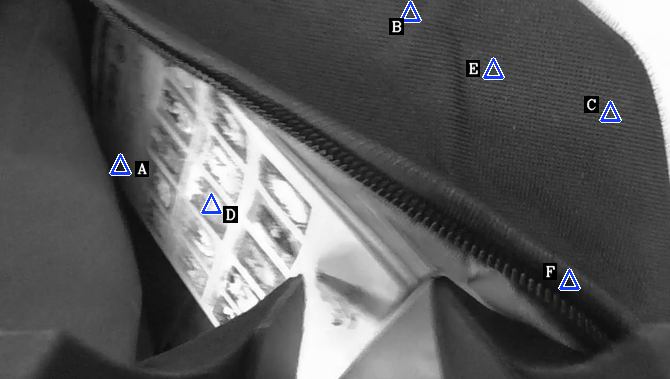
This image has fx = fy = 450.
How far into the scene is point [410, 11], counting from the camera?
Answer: About 130 mm.
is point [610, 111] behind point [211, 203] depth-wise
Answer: Nope.
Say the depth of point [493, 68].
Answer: About 126 mm.
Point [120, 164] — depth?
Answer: About 212 mm.
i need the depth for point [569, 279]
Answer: About 92 mm.
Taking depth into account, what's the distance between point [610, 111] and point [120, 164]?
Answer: About 198 mm.
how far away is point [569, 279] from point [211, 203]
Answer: About 129 mm.
